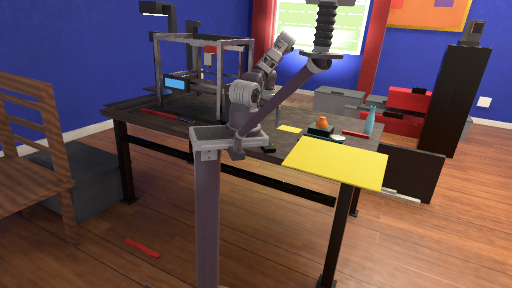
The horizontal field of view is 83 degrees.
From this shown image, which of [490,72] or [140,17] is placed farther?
[490,72]

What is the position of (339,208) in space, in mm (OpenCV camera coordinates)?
(408, 315, 1407)

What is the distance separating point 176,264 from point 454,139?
3.305 m

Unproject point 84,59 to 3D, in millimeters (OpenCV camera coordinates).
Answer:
(-1924, -948, 3234)

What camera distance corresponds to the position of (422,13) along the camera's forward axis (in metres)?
4.700

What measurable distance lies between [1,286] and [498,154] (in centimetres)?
491.5

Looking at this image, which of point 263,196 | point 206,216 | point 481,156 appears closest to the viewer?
point 206,216

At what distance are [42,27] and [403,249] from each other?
3677 millimetres

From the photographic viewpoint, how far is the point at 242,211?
7.269ft

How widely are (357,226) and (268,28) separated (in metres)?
4.677

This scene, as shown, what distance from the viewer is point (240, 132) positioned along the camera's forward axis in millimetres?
859

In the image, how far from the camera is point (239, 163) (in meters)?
2.956

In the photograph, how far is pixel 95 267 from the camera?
164.5 centimetres

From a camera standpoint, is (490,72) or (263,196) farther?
(490,72)

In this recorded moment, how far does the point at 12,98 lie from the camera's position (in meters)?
1.643

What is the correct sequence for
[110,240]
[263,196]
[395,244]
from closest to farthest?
[110,240]
[395,244]
[263,196]

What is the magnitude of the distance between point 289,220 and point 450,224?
125.9 centimetres

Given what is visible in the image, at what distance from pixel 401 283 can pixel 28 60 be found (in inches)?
141.40

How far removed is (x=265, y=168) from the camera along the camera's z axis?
289.1cm

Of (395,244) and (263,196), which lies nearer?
(395,244)

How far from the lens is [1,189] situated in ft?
4.983

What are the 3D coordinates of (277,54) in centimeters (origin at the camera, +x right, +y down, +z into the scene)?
(8.0, -33.2, 107.1)

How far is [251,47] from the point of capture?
1938mm
